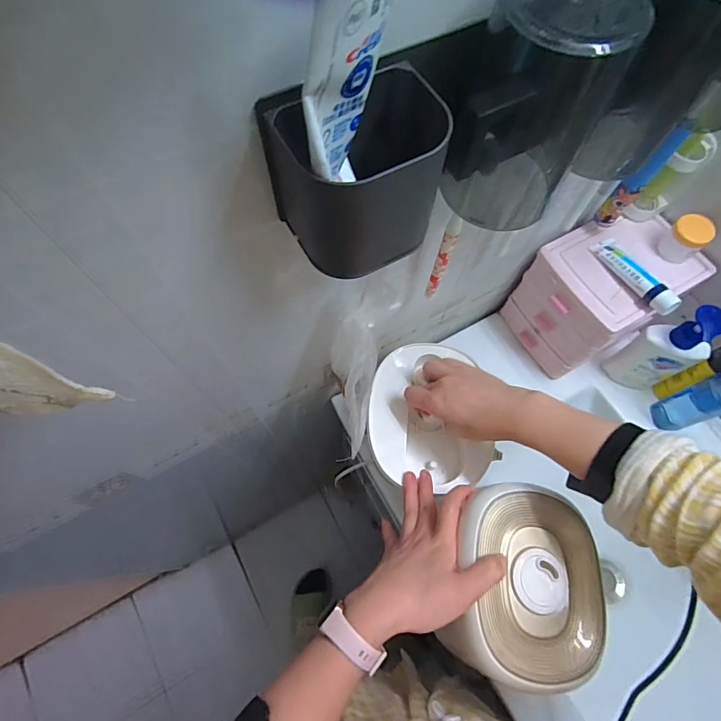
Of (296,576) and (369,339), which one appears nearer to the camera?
(369,339)

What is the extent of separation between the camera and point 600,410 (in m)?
0.614

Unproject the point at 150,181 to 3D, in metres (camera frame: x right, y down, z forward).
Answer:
(-0.095, -0.081, 0.193)

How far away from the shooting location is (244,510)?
128.1cm

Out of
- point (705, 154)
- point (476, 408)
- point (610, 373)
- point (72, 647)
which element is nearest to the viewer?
point (476, 408)

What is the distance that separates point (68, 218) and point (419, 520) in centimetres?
36.7

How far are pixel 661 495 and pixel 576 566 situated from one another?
122 millimetres

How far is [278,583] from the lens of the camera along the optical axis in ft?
4.183

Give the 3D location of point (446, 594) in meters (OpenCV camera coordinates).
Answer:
(0.067, 0.184, 0.333)

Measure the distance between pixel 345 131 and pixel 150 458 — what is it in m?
0.413

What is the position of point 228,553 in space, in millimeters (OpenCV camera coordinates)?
(-393, 577, 1266)

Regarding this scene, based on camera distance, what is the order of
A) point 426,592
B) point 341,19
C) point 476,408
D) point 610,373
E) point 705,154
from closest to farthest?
point 341,19
point 426,592
point 476,408
point 705,154
point 610,373

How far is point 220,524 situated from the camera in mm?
1267

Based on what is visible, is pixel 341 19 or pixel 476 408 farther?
pixel 476 408

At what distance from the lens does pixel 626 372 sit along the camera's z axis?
58.2 centimetres

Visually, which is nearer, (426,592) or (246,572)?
(426,592)

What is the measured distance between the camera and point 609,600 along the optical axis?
0.612 meters

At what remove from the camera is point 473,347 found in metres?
0.661

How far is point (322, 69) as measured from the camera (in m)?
0.140

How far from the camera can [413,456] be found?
1.656ft

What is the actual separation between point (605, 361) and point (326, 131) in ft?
1.896

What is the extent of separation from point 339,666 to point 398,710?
0.620 ft

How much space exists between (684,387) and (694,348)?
0.066m
